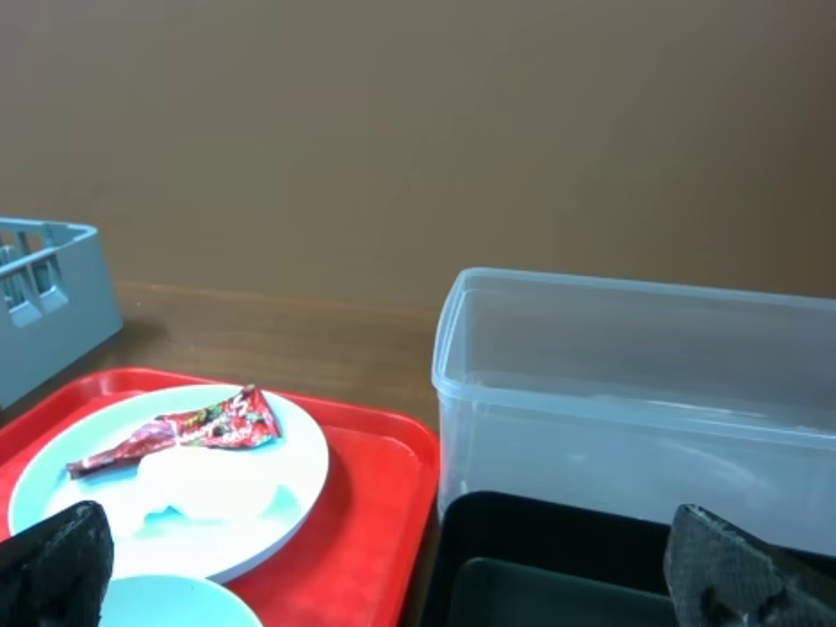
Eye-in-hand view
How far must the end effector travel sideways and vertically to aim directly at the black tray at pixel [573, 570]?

9.9cm to the right / 18.4cm down

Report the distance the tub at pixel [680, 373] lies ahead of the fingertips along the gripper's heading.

Around 32.2cm

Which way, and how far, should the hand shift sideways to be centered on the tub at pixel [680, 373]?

22.5cm to the right

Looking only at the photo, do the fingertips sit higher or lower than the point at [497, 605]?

Higher

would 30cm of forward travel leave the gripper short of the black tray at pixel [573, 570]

No

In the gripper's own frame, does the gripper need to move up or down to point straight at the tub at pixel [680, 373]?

Down

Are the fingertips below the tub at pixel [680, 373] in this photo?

Yes

